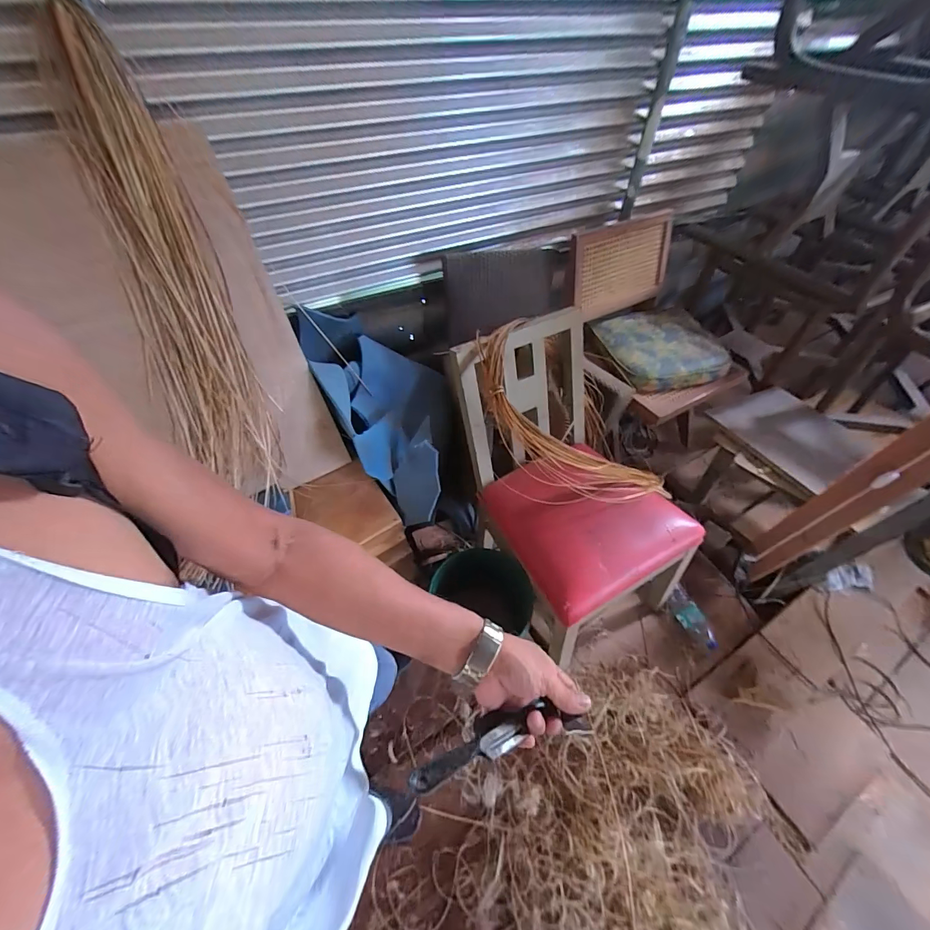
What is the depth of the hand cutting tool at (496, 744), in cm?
40.2
